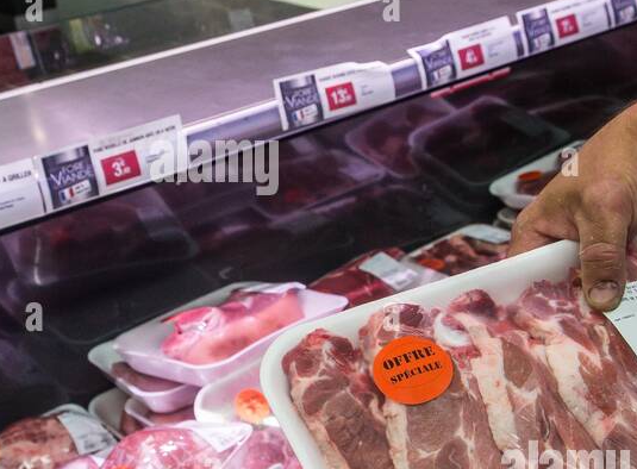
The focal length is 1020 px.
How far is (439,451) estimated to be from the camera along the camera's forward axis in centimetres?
124

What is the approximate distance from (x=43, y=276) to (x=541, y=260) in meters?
0.96

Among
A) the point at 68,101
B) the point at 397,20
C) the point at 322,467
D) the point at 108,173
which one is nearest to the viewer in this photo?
the point at 322,467

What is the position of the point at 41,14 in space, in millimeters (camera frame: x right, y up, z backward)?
(-1766, 1399, -6363)

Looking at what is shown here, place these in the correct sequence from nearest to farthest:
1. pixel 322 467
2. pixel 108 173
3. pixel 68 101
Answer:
pixel 322 467
pixel 108 173
pixel 68 101

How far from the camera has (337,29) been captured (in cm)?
240

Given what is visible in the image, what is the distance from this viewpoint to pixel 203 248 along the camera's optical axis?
7.22 feet

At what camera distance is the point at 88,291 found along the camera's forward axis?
6.66ft

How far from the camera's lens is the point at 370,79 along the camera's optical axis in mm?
2038

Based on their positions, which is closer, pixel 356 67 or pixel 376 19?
pixel 356 67

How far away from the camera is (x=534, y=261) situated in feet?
4.60

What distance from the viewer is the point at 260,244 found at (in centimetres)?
229

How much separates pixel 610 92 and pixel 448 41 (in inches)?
32.4

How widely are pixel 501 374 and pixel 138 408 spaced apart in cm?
88

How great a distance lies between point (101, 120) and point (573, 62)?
4.39 ft

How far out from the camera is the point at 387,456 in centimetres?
124

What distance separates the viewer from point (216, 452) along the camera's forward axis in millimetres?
1714

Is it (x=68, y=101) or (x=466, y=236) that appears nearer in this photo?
(x=68, y=101)

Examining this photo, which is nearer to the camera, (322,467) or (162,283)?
(322,467)

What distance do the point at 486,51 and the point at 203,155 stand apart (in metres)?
0.72

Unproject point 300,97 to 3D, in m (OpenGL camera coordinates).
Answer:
(-0.04, 0.26, -1.96)

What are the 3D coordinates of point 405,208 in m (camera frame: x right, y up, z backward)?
(0.21, 0.06, -2.51)

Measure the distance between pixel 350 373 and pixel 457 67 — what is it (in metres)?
1.07
